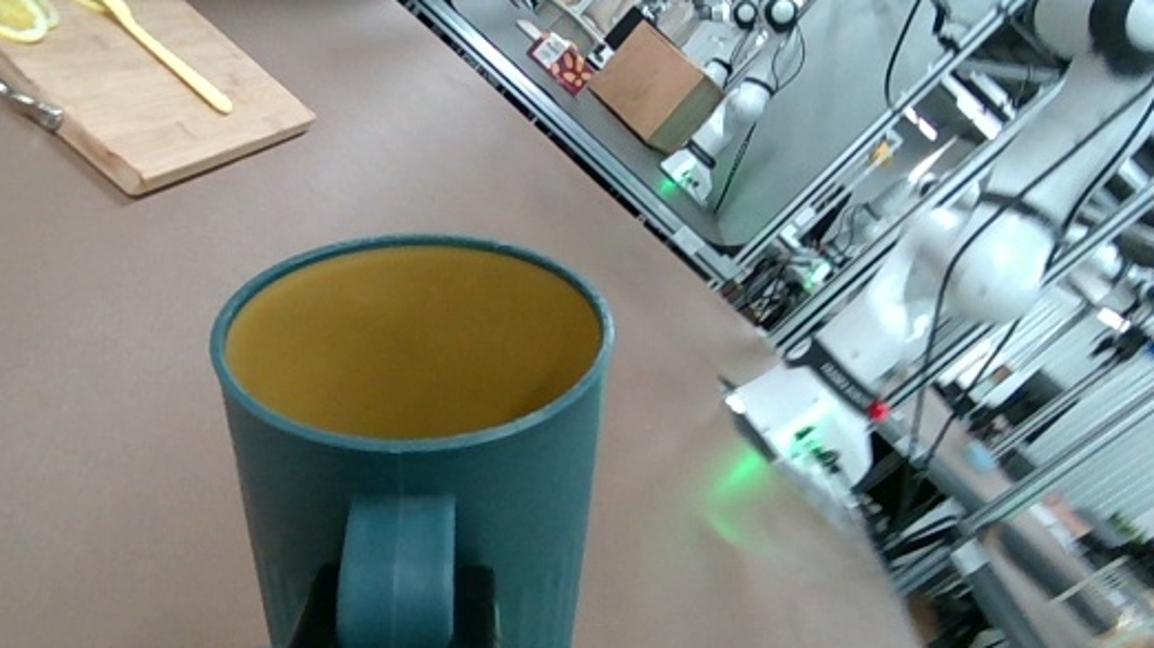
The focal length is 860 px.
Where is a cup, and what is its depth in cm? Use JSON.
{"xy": [412, 381], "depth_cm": 19.8}
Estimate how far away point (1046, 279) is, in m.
1.017
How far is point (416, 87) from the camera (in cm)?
129.3
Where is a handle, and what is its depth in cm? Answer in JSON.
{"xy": [396, 558], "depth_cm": 12.8}
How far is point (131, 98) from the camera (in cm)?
59.1
